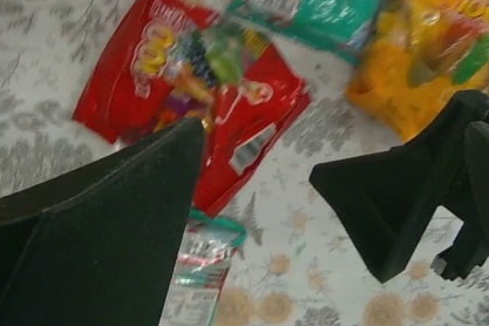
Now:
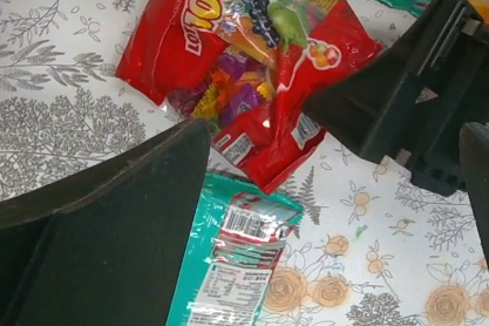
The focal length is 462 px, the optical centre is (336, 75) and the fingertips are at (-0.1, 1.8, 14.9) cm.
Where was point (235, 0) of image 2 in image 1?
[178, 49]
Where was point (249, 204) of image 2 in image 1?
[196, 228]
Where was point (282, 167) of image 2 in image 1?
[221, 191]
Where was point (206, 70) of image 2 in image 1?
[155, 110]
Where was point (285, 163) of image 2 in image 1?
[224, 188]
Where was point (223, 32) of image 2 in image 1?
[168, 76]
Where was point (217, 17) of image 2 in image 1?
[163, 63]
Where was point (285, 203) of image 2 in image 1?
[230, 227]
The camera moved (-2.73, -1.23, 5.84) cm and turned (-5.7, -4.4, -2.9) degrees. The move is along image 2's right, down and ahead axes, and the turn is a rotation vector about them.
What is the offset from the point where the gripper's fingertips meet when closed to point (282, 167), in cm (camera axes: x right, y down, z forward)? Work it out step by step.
Same point in image 1: (221, 191)
Lens distortion: small
With the camera's turn undone = (221, 191) rotated by (5.7, 4.4, 2.9) degrees = (255, 137)
Parallax in y = 137 − 167 = -30 px
Pixels from centre = 137 − 75 = 62 px
Depth = (focal length × move down − pixels from centre × move ahead) ÷ parallax = (462 × (-1.23) − 62 × 5.84) ÷ (-30) = (-568.26 − 362.08) ÷ (-30) = -930.34 ÷ (-30) = 31.0 cm
Right of the camera = (x − centre x) × depth ÷ focal length = (282 − 336) × 31.0 ÷ 462 = -3.6 cm
Down from the camera = (y − centre y) × depth ÷ focal length = (167 − 75) × 31.0 ÷ 462 = 6.2 cm
Offset = (right, down, depth) − fingertips = (-3.6, 6.2, 31.0) − (-0.1, 1.8, 14.9) = (-3.5, 4.4, 16.1) cm
Between the fingers? no
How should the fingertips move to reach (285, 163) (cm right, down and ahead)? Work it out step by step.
Same point in image 1: (224, 188)
Lens distortion: small
With the camera's turn undone = (224, 188) rotated by (5.7, 4.4, 2.9) degrees = (258, 134)
Parallax in y = 134 − 163 = -29 px
Pixels from centre = 134 − 75 = 59 px
Depth = (focal length × move down − pixels from centre × move ahead) ÷ parallax = (462 × (-1.23) − 59 × 5.84) ÷ (-29) = (-568.26 − 344.56) ÷ (-29) = -912.82 ÷ (-29) = 31.5 cm
Right of the camera = (x − centre x) × depth ÷ focal length = (285 − 336) × 31.5 ÷ 462 = -3.5 cm
Down from the camera = (y − centre y) × depth ÷ focal length = (163 − 75) × 31.5 ÷ 462 = 6.0 cm
Offset = (right, down, depth) − fingertips = (-3.5, 6.0, 31.5) − (-0.1, 1.8, 14.9) = (-3.4, 4.2, 16.6) cm
Between the fingers? no
